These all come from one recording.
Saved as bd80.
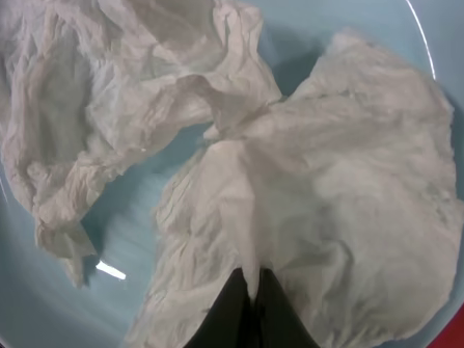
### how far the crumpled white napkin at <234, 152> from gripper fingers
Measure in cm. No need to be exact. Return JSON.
{"estimate_cm": 4}

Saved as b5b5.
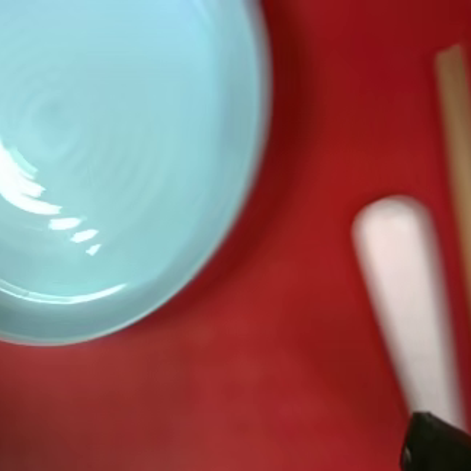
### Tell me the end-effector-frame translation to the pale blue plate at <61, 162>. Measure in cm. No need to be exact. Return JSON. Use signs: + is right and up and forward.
{"right_cm": -5, "up_cm": 2, "forward_cm": 13}

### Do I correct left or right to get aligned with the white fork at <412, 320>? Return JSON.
{"estimate": "right"}

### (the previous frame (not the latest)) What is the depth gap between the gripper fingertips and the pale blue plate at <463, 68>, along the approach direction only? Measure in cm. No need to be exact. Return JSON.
{"estimate_cm": 3}

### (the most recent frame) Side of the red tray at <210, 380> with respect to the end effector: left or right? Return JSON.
{"estimate": "right"}

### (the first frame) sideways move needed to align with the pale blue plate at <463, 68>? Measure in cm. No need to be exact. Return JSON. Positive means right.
{"right_cm": 6}

